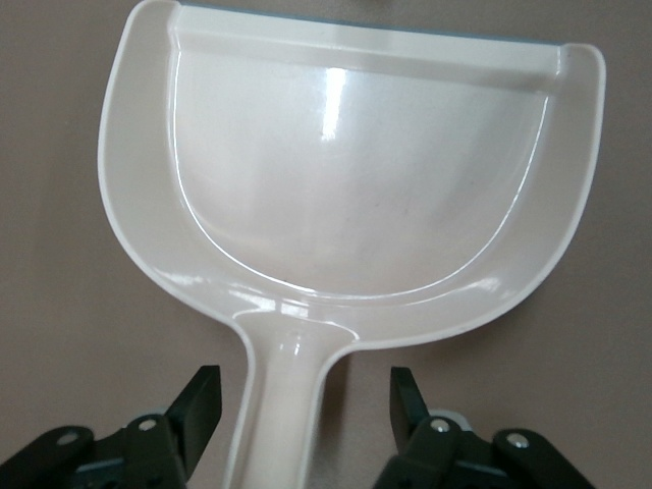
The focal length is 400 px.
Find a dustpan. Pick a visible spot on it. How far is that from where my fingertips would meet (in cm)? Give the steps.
Where the fingertips would meet: at (304, 398), depth ≈ 16.4 cm
Dustpan: at (338, 188), depth ≈ 19.9 cm
Ahead = object depth - fingertip depth = 19.9 - 16.4 = 3.5 cm
Right of the fingertips ≈ 1.5 cm
Down from the fingertips ≈ -9.2 cm
Straight-line distance = √(ahead² + right² + down²) = √(3.5² + 1.5² + (-9.2)²) = 10.0 cm
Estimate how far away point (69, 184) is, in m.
0.232
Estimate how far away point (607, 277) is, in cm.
20.2
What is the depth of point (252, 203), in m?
0.201
